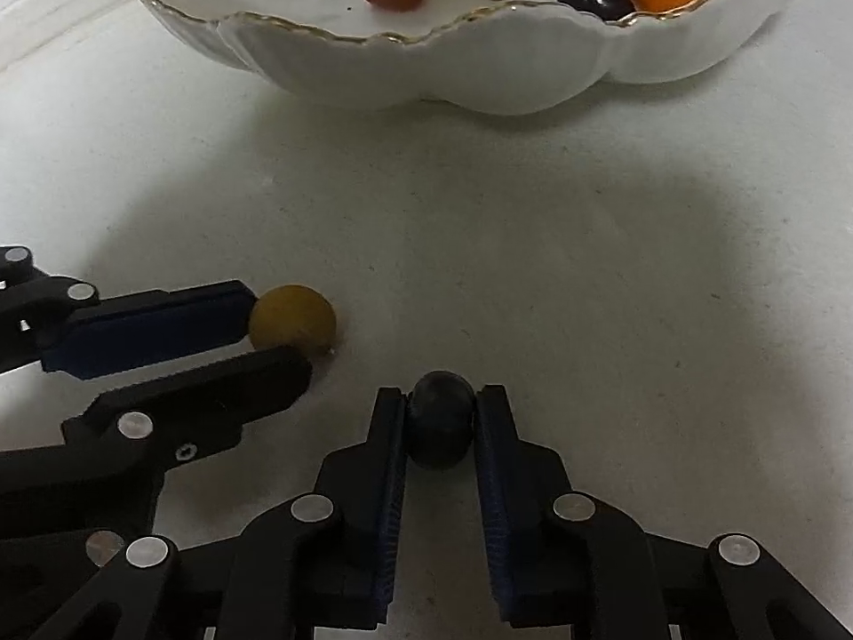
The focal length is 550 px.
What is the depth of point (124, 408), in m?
0.09
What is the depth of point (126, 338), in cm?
11.7
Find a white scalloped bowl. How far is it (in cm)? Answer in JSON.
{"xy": [450, 72], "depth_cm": 12.6}
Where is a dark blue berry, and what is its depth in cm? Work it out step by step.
Location: (441, 416)
Edge pixels: (438, 470), (443, 370)
Span in pixels = √((443 - 438)² + (470 - 370)²) = 100 px
Real span ≈ 2.2 cm
Distance = focal length × real span / span in pixels = 550 × 2.2 / 100 = 12.1 cm
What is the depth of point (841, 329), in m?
0.12
